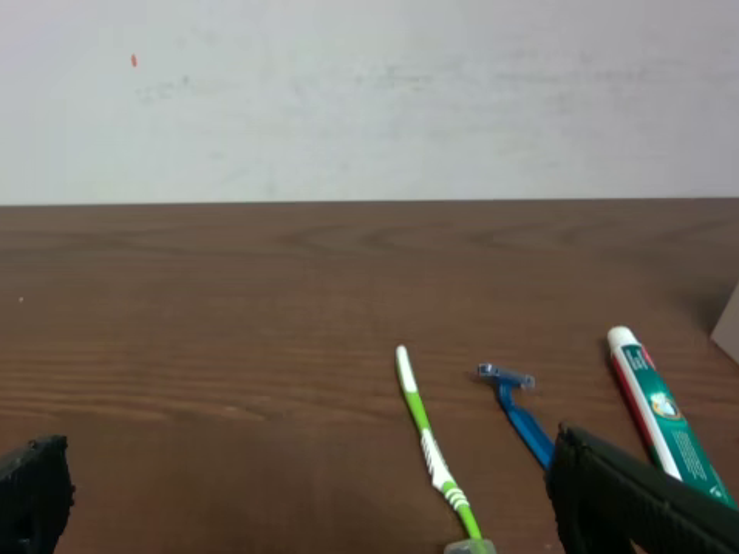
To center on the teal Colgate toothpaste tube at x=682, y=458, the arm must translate right.
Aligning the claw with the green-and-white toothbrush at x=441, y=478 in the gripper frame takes 7.8 cm right and 14.4 cm down.
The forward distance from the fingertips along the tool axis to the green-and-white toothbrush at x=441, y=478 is 12.5 cm.
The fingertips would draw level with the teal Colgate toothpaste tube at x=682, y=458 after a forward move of 12.9 cm.
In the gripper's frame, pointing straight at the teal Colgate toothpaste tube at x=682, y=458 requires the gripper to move down.
